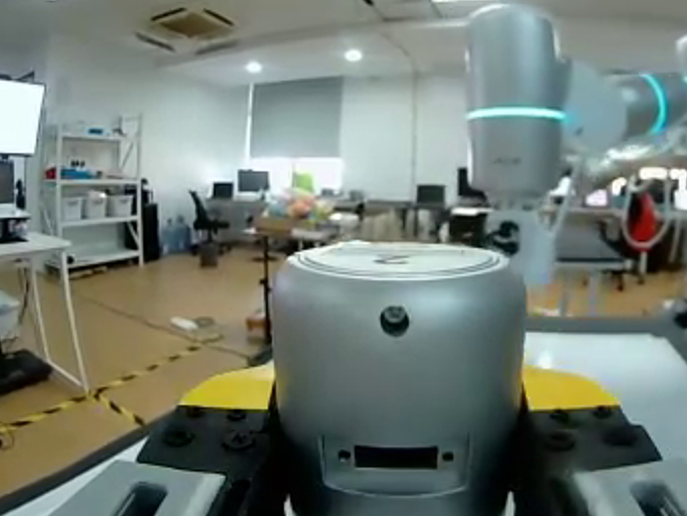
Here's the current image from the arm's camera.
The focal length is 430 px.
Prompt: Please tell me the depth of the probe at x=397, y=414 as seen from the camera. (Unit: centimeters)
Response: 7.2 centimeters

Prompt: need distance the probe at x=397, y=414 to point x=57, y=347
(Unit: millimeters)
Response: 2857 millimeters

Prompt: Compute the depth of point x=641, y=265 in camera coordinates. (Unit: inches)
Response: 149.9 inches

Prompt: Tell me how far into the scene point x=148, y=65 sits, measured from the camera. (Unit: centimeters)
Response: 468.3 centimeters

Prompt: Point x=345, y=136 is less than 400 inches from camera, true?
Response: yep

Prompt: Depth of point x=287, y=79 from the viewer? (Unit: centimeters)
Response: 550.8 centimeters

